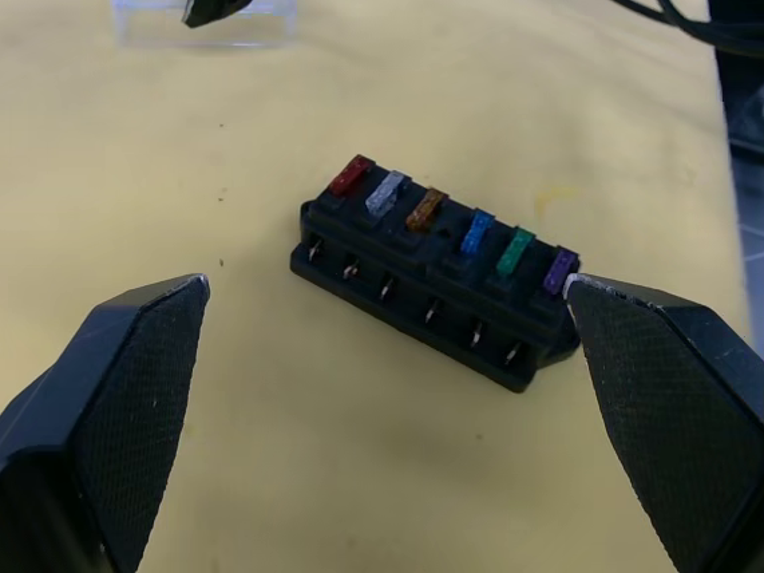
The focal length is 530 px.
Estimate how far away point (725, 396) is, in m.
0.061
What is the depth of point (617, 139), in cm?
25.9
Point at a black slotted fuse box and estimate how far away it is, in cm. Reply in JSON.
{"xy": [438, 272], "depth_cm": 16.3}
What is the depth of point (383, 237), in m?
0.172
